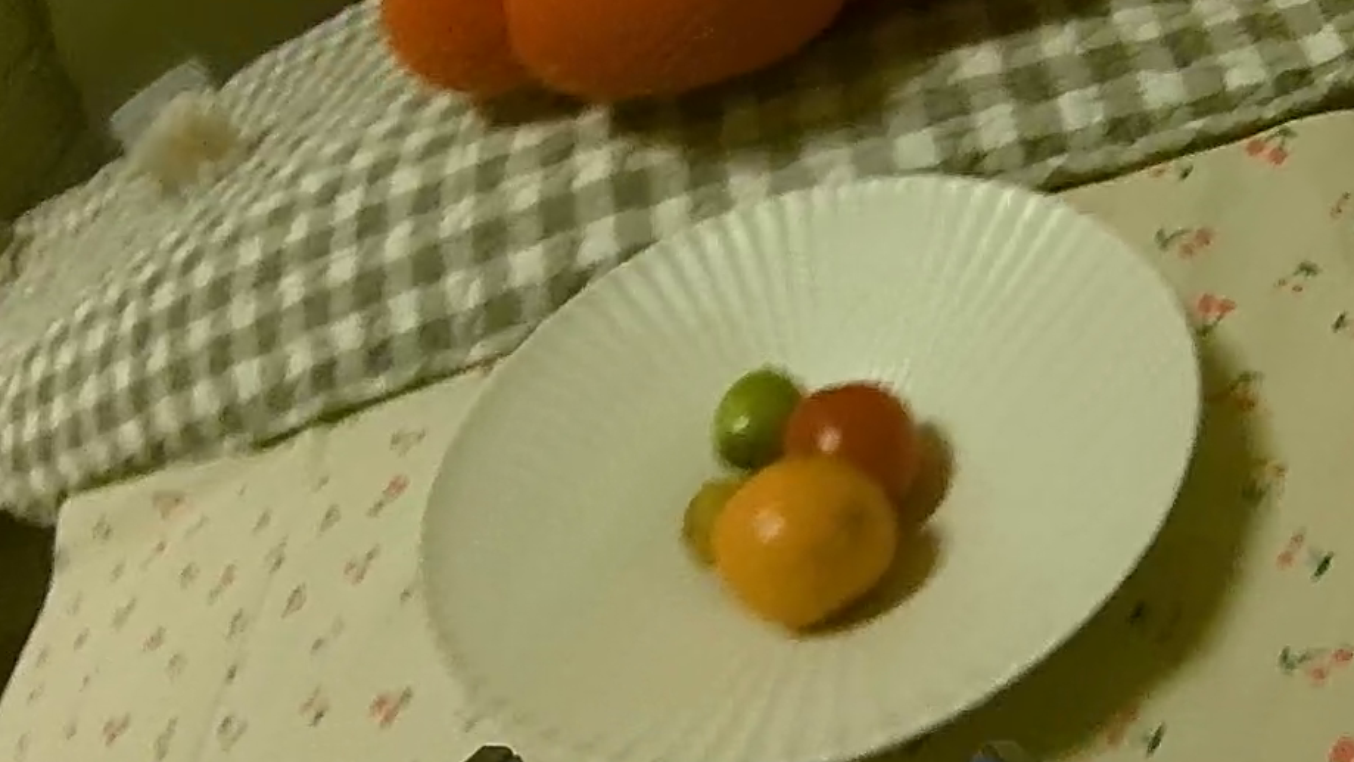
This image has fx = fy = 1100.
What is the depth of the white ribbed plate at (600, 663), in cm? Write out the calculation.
Physical size ≈ 20.7 cm
Edge pixels: (445, 661), (1176, 296)
Size in pixels = √((1176 − 445)² + (661 − 296)²) = 817 px
Distance = focal length × physical size ÷ size in pixels = 1100 × 20.7 ÷ 817 = 27.9 cm
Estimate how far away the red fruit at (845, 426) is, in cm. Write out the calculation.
Physical size ≈ 3.7 cm
Edge pixels: (796, 406), (926, 459)
Size in pixels = √((926 − 796)² + (459 − 406)²) = 140 px
Distance = focal length × physical size ÷ size in pixels = 1100 × 3.7 ÷ 140 = 29.1 cm
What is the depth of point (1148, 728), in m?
0.227
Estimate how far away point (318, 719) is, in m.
0.341
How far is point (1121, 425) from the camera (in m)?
0.253
